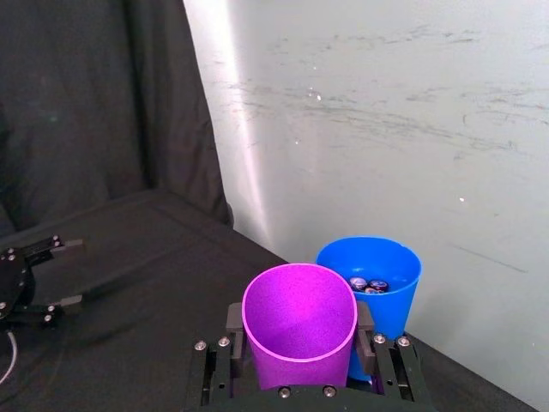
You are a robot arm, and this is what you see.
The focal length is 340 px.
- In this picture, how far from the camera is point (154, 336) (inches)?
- 16.1 inches
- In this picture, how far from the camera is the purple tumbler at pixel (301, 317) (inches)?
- 7.0 inches
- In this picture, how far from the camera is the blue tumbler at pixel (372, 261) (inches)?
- 9.4 inches
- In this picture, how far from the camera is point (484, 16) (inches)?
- 17.2 inches
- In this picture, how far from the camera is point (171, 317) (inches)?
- 17.2 inches
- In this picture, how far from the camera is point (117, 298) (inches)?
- 18.9 inches
